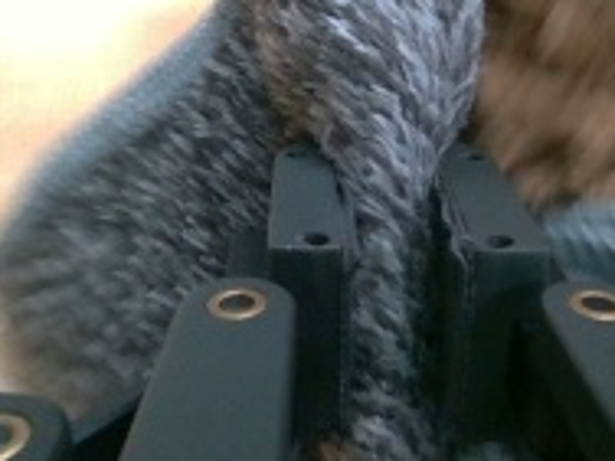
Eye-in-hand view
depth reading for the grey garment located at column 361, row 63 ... 97 mm
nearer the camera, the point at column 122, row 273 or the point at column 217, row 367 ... The point at column 217, row 367
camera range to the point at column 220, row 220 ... 114 mm
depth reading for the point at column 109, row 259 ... 118 mm
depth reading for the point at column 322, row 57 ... 99 mm
